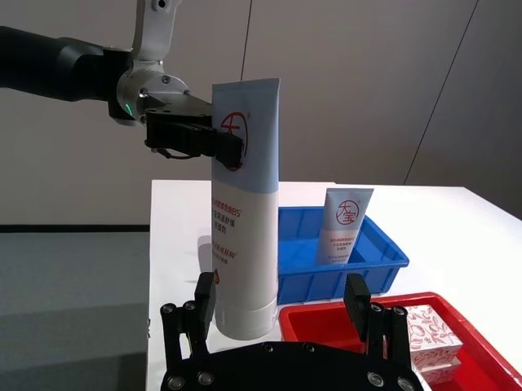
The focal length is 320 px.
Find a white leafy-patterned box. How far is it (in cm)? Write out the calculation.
Pixel: (434, 344)
Endpoints: (431, 308), (438, 365)
Apparent span = √((438 − 431)² + (365 − 308)²) = 57 px
Actual span ≈ 6.6 cm
Depth = focal length × actual span ÷ apparent span = 320 × 6.6 ÷ 57 = 37.1 cm
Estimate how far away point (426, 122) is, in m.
1.652
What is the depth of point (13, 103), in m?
1.221
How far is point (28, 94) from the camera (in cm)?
121.8
